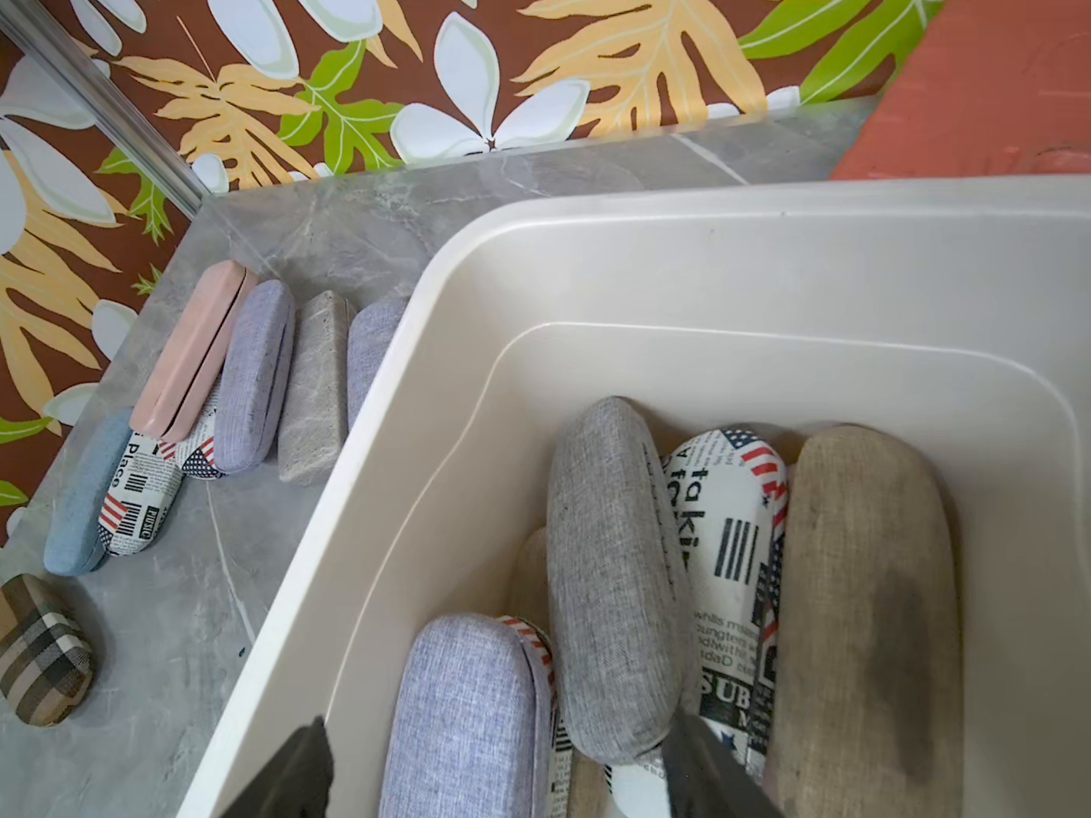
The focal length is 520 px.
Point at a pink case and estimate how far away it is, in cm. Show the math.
Location: (195, 350)
Opposite edges: (153, 437), (239, 264)
Size in the image = sqrt((239 - 153)^2 + (437 - 264)^2) = 193 px
Actual size ≈ 16.0 cm
Depth = focal length * actual size / size in the image = 520 * 16.0 / 193 = 43.1 cm
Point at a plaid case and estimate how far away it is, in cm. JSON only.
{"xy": [31, 641], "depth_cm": 42.1}
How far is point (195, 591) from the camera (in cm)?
42.7
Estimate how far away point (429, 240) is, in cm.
49.8
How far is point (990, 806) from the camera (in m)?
0.165
